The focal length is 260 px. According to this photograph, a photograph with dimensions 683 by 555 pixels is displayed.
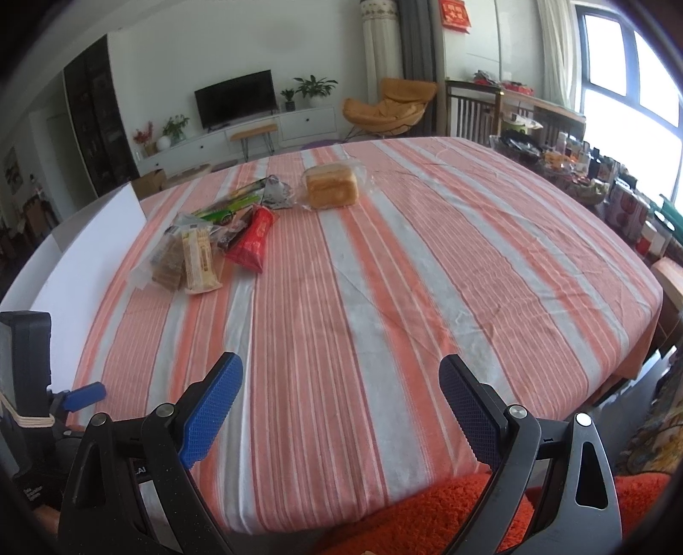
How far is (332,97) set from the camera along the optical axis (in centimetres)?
240.0

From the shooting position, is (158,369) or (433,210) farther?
(433,210)

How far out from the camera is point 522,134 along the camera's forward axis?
0.683 m

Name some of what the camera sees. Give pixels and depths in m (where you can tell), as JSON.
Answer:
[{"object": "loaf", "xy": [331, 186], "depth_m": 0.341}, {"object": "biscuits", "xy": [169, 261], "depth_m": 0.276}, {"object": "orange sleeve", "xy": [427, 517]}, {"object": "green wrapper", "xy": [226, 209], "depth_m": 0.365}]

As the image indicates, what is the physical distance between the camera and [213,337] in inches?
8.64

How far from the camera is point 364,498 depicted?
11.8 cm

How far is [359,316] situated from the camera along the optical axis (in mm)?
223

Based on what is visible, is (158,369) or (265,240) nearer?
(158,369)

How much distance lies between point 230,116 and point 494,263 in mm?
3023

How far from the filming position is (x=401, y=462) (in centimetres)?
13.2

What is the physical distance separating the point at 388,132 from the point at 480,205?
179.6 centimetres

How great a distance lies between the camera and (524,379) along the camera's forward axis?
0.155m

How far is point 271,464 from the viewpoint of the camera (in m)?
0.138

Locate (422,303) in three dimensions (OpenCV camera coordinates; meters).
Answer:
(0.075, 0.020, 0.225)

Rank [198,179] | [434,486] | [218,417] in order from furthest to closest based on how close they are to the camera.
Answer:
[198,179], [434,486], [218,417]

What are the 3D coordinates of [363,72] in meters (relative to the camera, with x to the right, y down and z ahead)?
(0.286, -2.331, 2.241)

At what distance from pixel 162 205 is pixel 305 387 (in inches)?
22.20

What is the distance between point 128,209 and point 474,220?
595 mm
